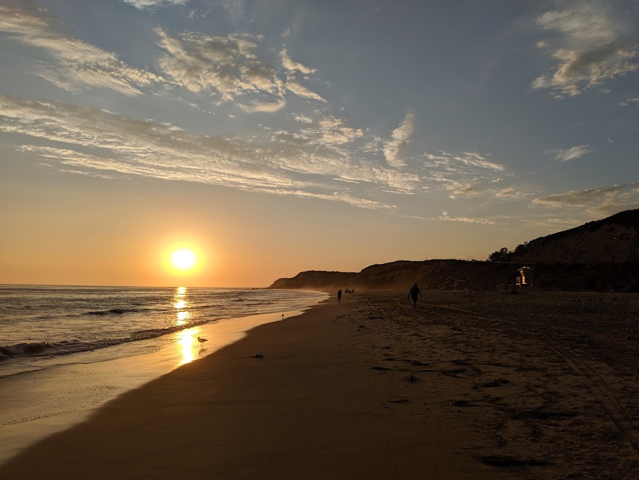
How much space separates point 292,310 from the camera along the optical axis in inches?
1548

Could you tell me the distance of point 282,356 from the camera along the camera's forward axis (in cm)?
1274

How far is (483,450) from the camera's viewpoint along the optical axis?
482cm

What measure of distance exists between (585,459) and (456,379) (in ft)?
12.4

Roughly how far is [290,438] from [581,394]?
4.69 metres

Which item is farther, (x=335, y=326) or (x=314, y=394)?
(x=335, y=326)

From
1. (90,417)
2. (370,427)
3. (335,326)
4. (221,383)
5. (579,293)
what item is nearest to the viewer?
(370,427)

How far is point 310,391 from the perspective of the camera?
8058 mm

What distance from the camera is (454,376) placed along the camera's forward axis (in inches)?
334

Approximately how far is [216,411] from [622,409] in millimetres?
6120

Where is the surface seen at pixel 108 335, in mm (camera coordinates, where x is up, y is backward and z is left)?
(-4691, -20247, 10295)

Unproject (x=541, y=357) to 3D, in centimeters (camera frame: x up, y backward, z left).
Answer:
(-274, -962, -515)

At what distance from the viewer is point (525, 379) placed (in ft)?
25.6

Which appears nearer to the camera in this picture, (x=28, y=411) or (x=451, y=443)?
(x=451, y=443)

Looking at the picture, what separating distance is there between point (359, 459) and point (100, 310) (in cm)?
4229

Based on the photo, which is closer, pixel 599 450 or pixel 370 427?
pixel 599 450

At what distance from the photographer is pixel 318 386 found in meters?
8.44

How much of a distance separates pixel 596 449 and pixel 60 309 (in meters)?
45.1

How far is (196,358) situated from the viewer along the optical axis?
43.6ft

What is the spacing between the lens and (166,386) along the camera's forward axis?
922 centimetres

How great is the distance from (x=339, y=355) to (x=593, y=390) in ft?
21.7

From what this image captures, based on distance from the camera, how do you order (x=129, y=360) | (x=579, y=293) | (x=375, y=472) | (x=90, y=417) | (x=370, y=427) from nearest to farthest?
1. (x=375, y=472)
2. (x=370, y=427)
3. (x=90, y=417)
4. (x=129, y=360)
5. (x=579, y=293)

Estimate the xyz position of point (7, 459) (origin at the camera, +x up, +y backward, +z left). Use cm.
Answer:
(-281, -531, 398)
